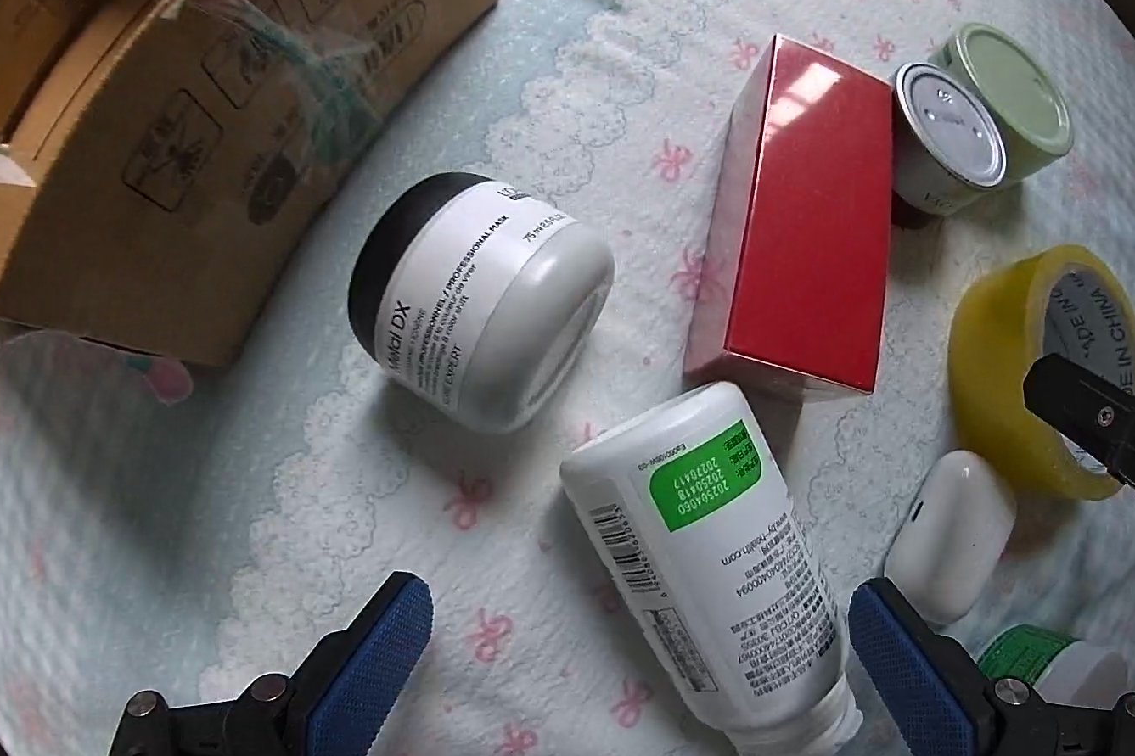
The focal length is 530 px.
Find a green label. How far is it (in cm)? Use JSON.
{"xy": [710, 478], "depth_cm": 10.3}
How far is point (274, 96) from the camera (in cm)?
8.0
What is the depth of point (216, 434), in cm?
12.0
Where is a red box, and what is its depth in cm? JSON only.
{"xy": [803, 212], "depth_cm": 11.4}
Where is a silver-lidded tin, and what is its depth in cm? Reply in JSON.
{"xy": [949, 136], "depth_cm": 12.7}
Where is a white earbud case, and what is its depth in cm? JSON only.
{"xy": [949, 534], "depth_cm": 14.8}
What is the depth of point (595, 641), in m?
0.14
